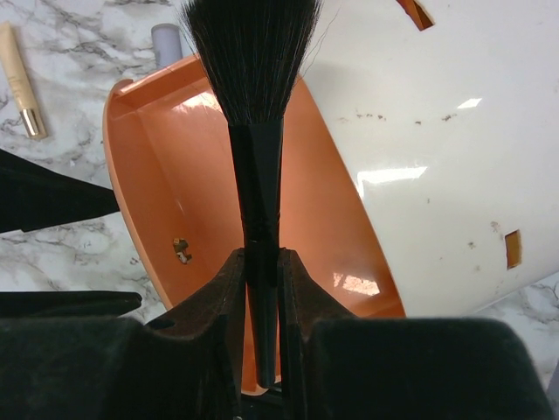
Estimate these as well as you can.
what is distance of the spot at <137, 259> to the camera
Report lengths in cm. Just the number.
40.5
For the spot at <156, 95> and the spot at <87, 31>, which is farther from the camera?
spot at <87, 31>
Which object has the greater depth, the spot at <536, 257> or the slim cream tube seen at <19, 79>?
slim cream tube seen at <19, 79>
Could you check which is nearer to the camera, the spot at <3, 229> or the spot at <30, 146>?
spot at <3, 229>
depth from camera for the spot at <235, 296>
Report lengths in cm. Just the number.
9.4
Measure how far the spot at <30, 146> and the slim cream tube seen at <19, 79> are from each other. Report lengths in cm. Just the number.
7.3
